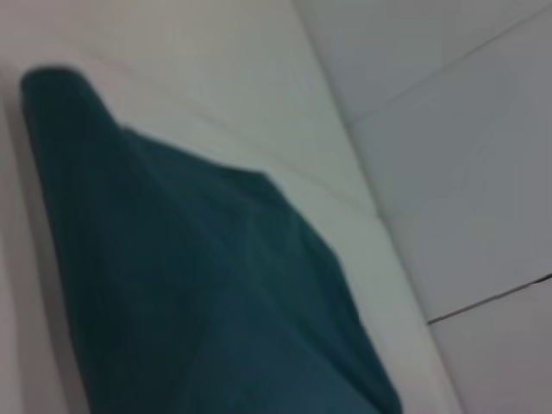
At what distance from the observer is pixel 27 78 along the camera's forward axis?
0.301 meters

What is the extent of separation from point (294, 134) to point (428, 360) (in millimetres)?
368

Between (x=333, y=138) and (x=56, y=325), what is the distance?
66.8 centimetres

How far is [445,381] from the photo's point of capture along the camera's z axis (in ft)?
2.522

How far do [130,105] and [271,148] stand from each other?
230 mm

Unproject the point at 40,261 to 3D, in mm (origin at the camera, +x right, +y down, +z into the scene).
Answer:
(-112, 25, 259)

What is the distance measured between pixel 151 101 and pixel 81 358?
0.230 meters

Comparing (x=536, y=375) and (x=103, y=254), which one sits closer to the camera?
(x=103, y=254)

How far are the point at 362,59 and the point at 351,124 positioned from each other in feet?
0.400

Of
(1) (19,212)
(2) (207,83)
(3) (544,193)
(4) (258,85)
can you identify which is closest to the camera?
(1) (19,212)

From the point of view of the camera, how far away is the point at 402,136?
2.951 feet

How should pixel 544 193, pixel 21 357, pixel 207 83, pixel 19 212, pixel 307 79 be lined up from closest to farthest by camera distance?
pixel 21 357 → pixel 19 212 → pixel 207 83 → pixel 544 193 → pixel 307 79

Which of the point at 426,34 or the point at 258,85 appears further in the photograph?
the point at 426,34

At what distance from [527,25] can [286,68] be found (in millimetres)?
375

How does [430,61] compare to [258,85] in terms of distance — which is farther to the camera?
[430,61]

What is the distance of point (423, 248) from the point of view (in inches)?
33.39

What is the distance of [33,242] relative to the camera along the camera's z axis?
260 mm

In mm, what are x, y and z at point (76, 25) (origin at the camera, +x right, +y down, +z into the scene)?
(-139, -133, 380)

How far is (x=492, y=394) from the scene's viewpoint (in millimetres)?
758

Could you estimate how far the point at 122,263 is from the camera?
0.259m

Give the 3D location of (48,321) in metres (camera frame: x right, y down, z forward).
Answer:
(-0.103, 0.052, 0.247)

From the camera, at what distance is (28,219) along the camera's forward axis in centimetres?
26.5

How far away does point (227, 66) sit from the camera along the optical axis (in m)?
0.597
